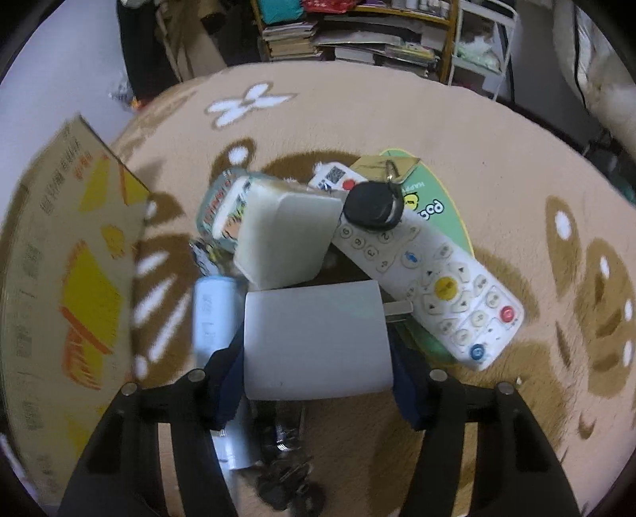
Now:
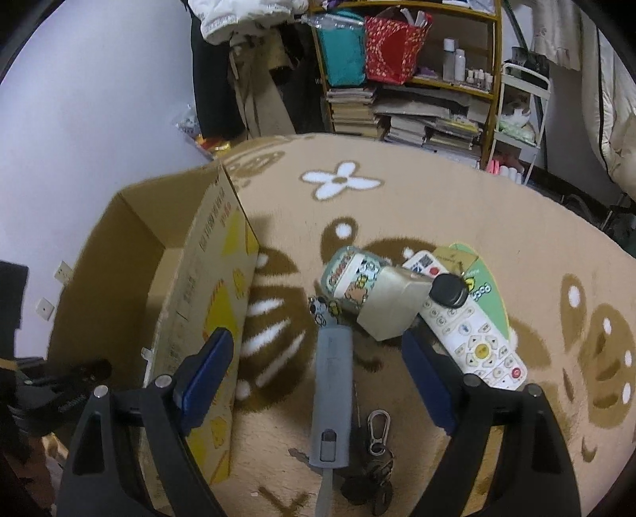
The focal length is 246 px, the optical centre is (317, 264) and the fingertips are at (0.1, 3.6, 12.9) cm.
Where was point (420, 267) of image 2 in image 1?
[329, 184]
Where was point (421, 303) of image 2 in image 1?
[331, 230]
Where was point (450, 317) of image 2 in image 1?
[383, 244]
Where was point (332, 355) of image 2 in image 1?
[207, 318]
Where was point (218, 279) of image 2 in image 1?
[75, 242]
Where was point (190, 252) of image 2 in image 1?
[26, 219]
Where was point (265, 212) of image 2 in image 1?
[160, 154]
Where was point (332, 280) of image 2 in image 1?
[207, 217]
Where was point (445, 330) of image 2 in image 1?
[380, 265]
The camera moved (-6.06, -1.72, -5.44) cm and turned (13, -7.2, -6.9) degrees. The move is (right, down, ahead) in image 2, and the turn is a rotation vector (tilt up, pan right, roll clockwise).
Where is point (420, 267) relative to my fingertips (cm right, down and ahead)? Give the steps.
Same point in image 1: (329, 184)
Lens distortion: too large to triangulate
Estimated depth ≈ 20.5 cm
Right of the camera ≈ 9.1 cm
Down from the camera ≈ 0.3 cm
From the fingertips = (right, down, depth) - fingertips = (9.1, 0.3, 20.5) - (0.1, 3.6, 12.9) = (9.0, -3.3, 7.6) cm
Would closing now pinch that exact spot? no
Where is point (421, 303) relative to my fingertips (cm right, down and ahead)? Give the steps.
Same point in image 1: (331, 230)
Lens distortion: too large to triangulate
Estimated depth ≈ 18.3 cm
Right of the camera ≈ 8.3 cm
Down from the camera ≈ 3.2 cm
From the fingertips = (right, down, depth) - fingertips = (8.3, 3.2, 18.3) - (0.1, 3.6, 12.9) = (8.2, -0.4, 5.4) cm
Would closing now pinch that exact spot? no
